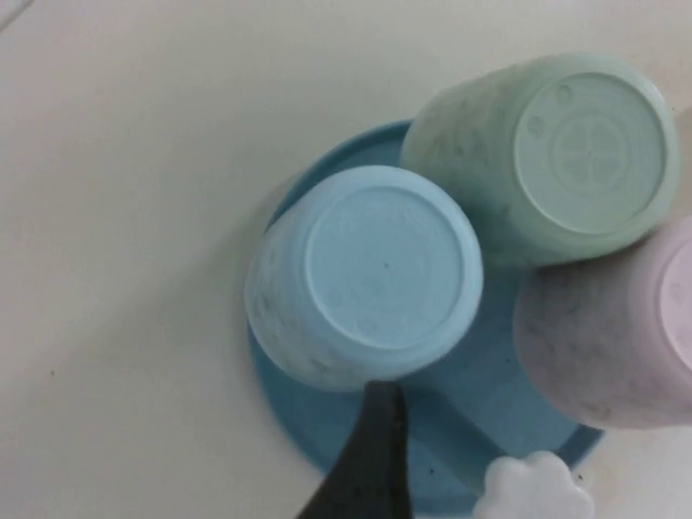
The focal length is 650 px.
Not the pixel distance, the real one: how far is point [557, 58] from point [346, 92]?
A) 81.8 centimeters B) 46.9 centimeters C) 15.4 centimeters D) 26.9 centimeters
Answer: C
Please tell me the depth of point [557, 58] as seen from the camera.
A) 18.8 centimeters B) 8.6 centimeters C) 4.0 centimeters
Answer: A
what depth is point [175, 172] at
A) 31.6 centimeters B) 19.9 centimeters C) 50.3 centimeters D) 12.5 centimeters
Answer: A
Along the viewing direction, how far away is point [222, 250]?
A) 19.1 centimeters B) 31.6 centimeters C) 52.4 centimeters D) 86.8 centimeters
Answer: B
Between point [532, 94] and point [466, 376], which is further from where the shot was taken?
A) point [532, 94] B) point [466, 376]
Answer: B
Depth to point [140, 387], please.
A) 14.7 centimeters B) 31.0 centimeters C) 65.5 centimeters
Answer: B
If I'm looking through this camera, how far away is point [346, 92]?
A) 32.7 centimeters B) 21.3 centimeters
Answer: A
